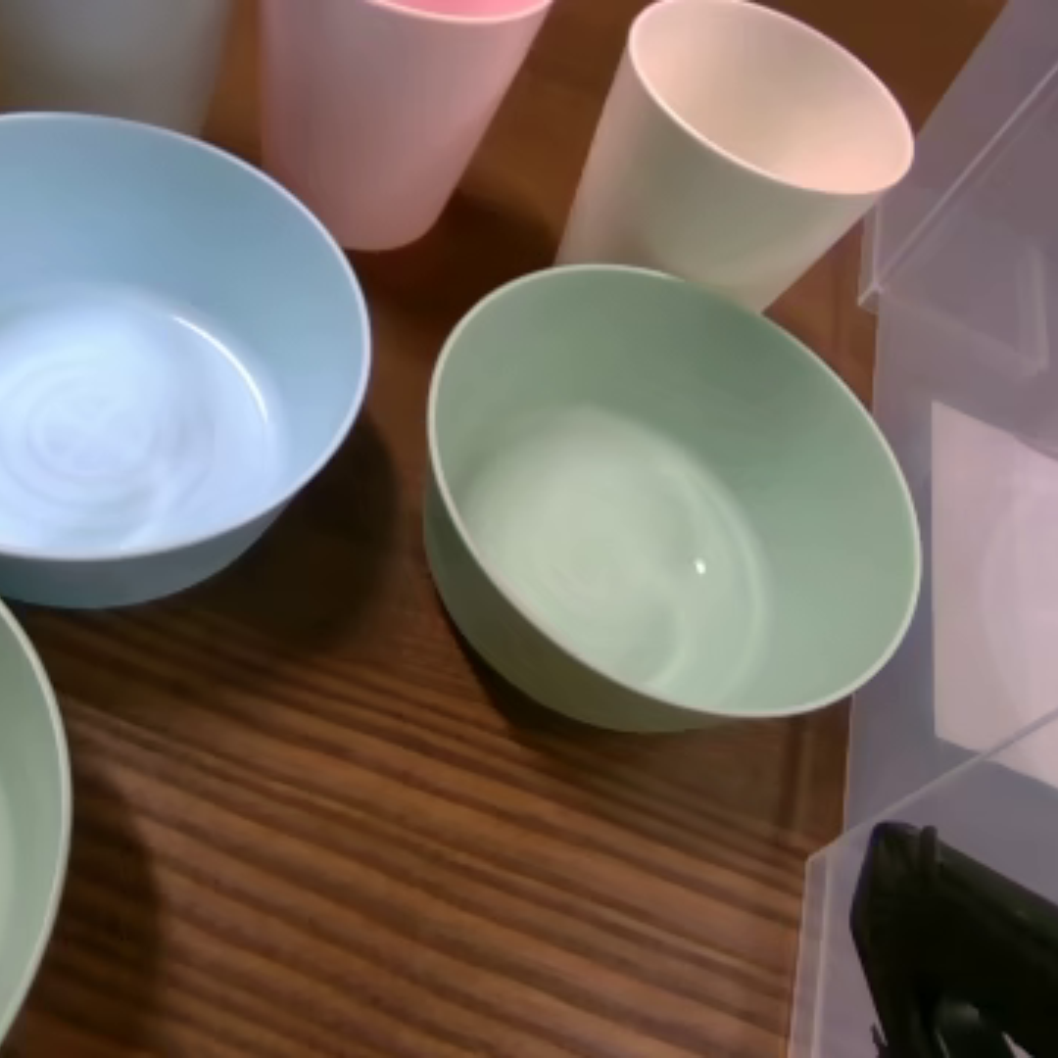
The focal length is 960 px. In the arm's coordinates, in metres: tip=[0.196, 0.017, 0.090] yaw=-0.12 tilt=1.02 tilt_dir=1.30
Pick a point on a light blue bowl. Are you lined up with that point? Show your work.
Light blue bowl: pixel (66, 324)
Going straight down, the gripper lands at: (269, 983)
Error right in the image ≈ -0.066 m
Error up in the image ≈ 0.154 m
Image right, in the arm's axes = (cos(yaw), sin(yaw)) = (cos(-0.12), sin(-0.12)) = (0.993, -0.120)
Image up, in the arm's axes = (-sin(yaw), cos(yaw)) = (0.120, 0.993)
Move = error right * image right + error up * image up = -0.066 * (0.993, -0.120) + 0.154 * (0.120, 0.993) = (-0.047, 0.161) m
Target = tip + move = (0.196, 0.017) + (-0.047, 0.161) = (0.149, 0.178) m
Distance to move = sqrt((-0.047)^2 + 0.161^2) = 0.168 m
Lined up (within 0.02 m)? 0.168 >= 0.02, so no
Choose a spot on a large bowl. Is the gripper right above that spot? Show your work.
Large bowl: pixel (674, 527)
Going straight down, the gripper lands at: (269, 983)
Error right in the image ≈ 0.101 m
Error up in the image ≈ 0.117 m
Image right, in the arm's axes = (cos(yaw), sin(yaw)) = (cos(-0.12), sin(-0.12)) = (0.993, -0.120)
Image up, in the arm's axes = (-sin(yaw), cos(yaw)) = (0.120, 0.993)
Move = error right * image right + error up * image up = 0.101 * (0.993, -0.120) + 0.117 * (0.120, 0.993) = (0.114, 0.104) m
Target = tip + move = (0.196, 0.017) + (0.114, 0.104) = (0.310, 0.121) m
Distance to move = sqrt(0.114^2 + 0.104^2) = 0.154 m
Lined up (within 0.02 m)? 0.154 >= 0.02, so no
